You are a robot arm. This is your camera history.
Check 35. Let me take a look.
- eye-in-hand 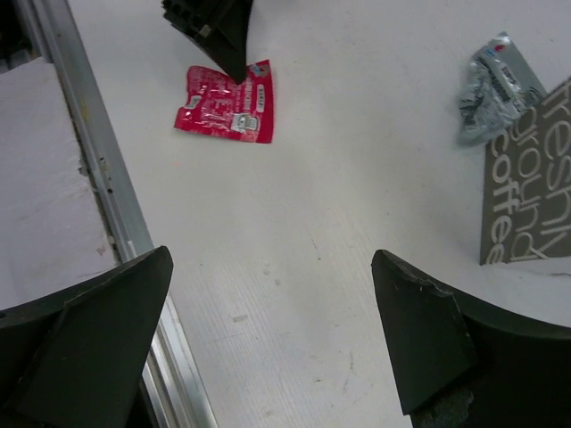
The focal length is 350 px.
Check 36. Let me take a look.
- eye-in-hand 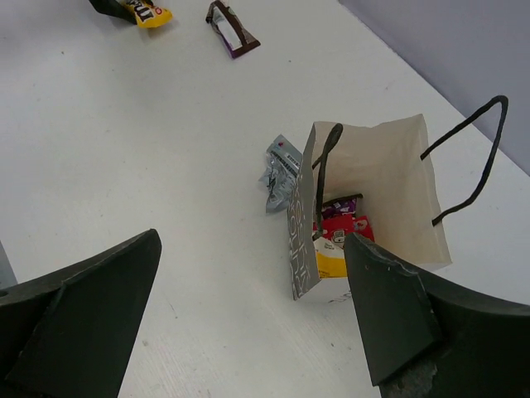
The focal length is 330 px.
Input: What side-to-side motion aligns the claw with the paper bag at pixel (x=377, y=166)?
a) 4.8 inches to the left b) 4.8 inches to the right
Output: b
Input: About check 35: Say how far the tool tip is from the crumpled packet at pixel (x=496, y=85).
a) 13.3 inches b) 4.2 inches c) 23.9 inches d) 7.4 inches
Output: a
